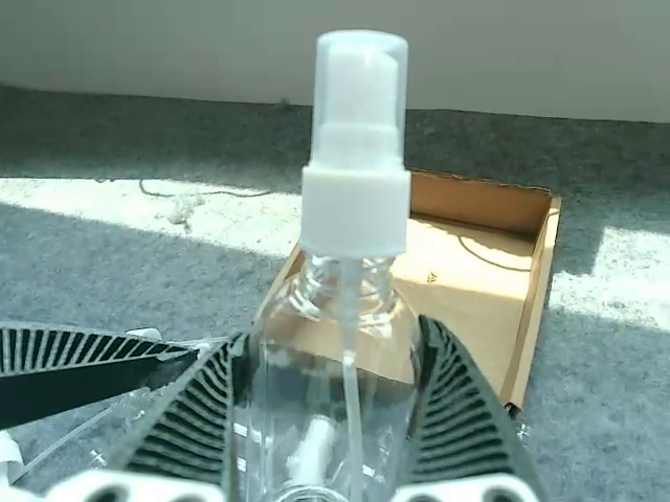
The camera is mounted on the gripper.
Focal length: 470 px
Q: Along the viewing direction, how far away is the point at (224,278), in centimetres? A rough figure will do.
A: 35 cm
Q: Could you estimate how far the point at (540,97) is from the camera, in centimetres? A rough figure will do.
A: 41 cm
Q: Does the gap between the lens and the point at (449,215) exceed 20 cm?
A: yes
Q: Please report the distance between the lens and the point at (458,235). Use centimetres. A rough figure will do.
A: 35 cm
